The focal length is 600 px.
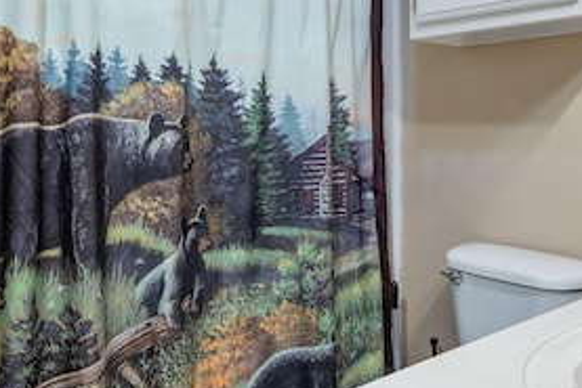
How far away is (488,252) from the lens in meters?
1.55

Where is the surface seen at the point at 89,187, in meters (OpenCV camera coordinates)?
(-0.44, -0.02, 1.51)

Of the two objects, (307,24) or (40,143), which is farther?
(307,24)

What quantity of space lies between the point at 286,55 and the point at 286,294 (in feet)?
2.30

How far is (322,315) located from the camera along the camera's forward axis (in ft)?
6.20

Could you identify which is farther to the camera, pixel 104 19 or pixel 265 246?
pixel 265 246

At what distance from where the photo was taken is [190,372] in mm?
1701

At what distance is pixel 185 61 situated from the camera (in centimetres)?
163

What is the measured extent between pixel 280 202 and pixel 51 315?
62 cm

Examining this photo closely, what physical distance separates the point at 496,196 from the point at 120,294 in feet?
3.37

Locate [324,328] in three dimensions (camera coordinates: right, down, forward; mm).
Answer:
(117, 402, 1892)

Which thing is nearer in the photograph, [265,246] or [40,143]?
[40,143]

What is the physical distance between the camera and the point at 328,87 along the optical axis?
1.86 m

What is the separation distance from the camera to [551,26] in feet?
4.51

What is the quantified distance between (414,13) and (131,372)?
3.81ft

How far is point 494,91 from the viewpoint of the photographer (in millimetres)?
1680

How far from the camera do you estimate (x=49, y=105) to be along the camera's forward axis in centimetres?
147

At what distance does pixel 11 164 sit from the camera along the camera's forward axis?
1.44m

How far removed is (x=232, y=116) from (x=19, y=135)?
50 cm

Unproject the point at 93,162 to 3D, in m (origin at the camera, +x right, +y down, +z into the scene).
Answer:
(-0.43, -0.08, 1.51)

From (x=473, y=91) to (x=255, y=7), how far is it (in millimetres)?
692
